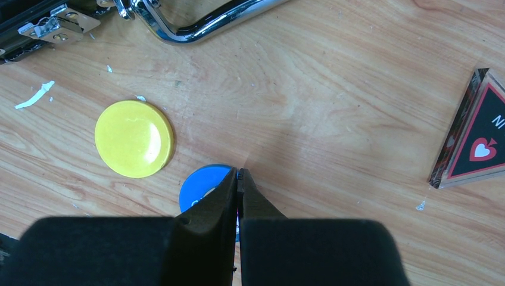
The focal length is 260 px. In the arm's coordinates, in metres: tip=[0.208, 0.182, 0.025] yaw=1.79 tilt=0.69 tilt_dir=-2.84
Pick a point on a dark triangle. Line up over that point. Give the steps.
Dark triangle: pixel (477, 143)
Going straight down, the gripper lands at: (242, 167)
Gap right in the picture ≈ 0.133 m
Gap up in the picture ≈ 0.019 m
Picture right, in the arm's axes = (cos(yaw), sin(yaw)) = (cos(1.79), sin(1.79)) = (-0.217, 0.976)
Picture up, in the arm's axes = (-sin(yaw), cos(yaw)) = (-0.976, -0.217)
Move = gap right × picture right + gap up × picture up = 0.133 × (-0.217, 0.976) + 0.019 × (-0.976, -0.217) = (-0.047, 0.126) m
Goal = tip + move = (0.208, 0.182) + (-0.047, 0.126) = (0.161, 0.308) m
Distance to move = √((-0.047)² + 0.126²) = 0.134 m
Lined up before the move (within 0.02 m)? 0.134 ≥ 0.02, so no
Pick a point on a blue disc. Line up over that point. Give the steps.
Blue disc: pixel (203, 185)
Going straight down, the gripper lands at: (242, 167)
Gap right in the picture ≈ -0.025 m
Gap up in the picture ≈ -0.011 m
Picture right, in the arm's axes = (cos(yaw), sin(yaw)) = (cos(1.79), sin(1.79)) = (-0.217, 0.976)
Picture up, in the arm's axes = (-sin(yaw), cos(yaw)) = (-0.976, -0.217)
Move = gap right × picture right + gap up × picture up = -0.025 × (-0.217, 0.976) + (-0.011) × (-0.976, -0.217) = (0.016, -0.022) m
Goal = tip + move = (0.208, 0.182) + (0.016, -0.022) = (0.224, 0.160) m
Distance to move = √(0.016² + (-0.022)²) = 0.027 m
Lined up before the move (within 0.02 m)? 0.027 ≥ 0.02, so no
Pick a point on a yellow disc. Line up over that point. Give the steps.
Yellow disc: pixel (135, 139)
Going straight down, the gripper lands at: (242, 167)
Gap right in the picture ≈ -0.066 m
Gap up in the picture ≈ 0.019 m
Picture right, in the arm's axes = (cos(yaw), sin(yaw)) = (cos(1.79), sin(1.79)) = (-0.217, 0.976)
Picture up, in the arm's axes = (-sin(yaw), cos(yaw)) = (-0.976, -0.217)
Move = gap right × picture right + gap up × picture up = -0.066 × (-0.217, 0.976) + 0.019 × (-0.976, -0.217) = (-0.004, -0.069) m
Goal = tip + move = (0.208, 0.182) + (-0.004, -0.069) = (0.204, 0.113) m
Distance to move = √((-0.004)² + (-0.069)²) = 0.069 m
Lined up before the move (within 0.02 m)? 0.069 ≥ 0.02, so no
